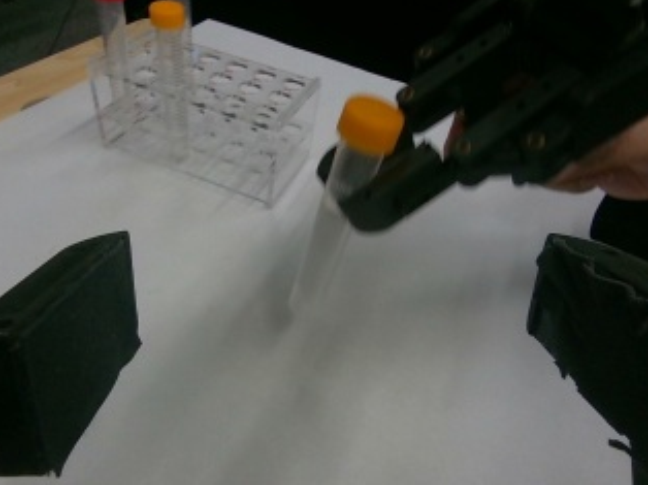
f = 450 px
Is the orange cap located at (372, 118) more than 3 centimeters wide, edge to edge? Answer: no
